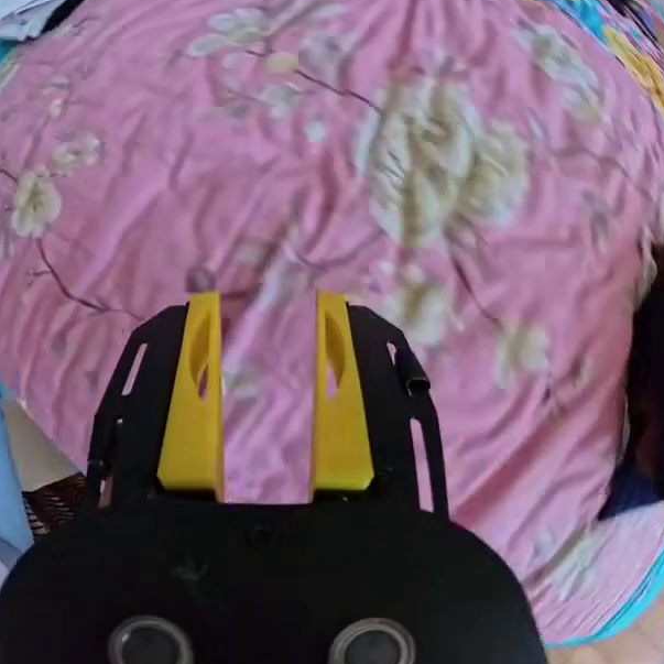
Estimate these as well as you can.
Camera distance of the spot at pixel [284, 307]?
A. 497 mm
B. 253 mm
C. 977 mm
B.
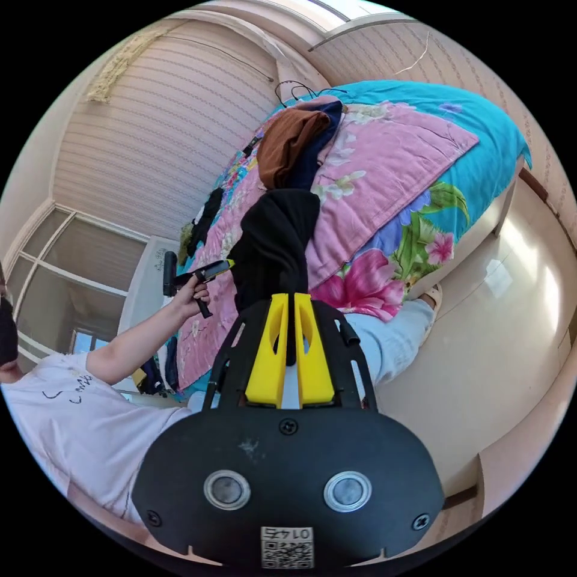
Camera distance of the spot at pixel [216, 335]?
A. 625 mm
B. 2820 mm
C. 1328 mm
A.
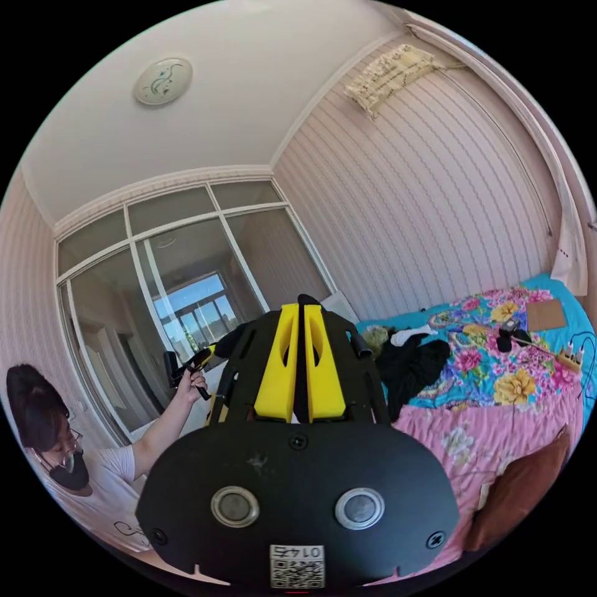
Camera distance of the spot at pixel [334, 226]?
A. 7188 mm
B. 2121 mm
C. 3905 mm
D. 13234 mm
B.
